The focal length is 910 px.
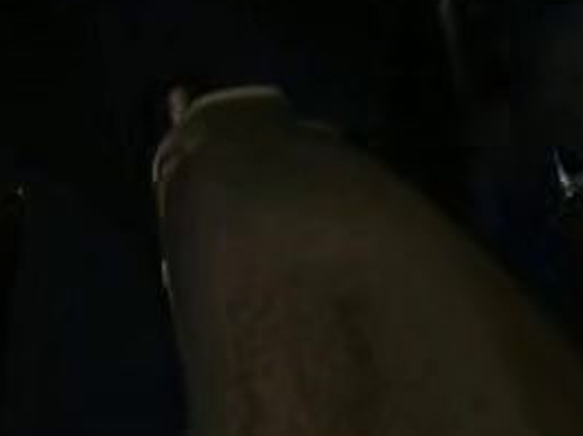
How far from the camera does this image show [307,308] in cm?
15.1

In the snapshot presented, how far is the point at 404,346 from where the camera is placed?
13.9 cm

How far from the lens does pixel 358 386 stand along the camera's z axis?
13.3 centimetres

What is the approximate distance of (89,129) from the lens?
1.975 ft
